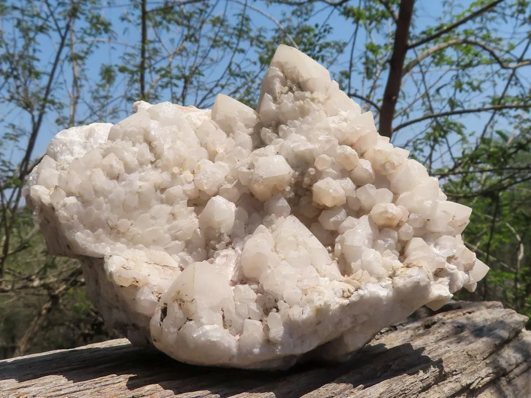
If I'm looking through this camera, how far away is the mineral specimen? 307 mm
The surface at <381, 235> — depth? 298 mm
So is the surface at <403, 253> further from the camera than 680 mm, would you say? No
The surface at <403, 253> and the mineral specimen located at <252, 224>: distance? 77 mm
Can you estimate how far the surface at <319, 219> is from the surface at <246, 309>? 60 mm
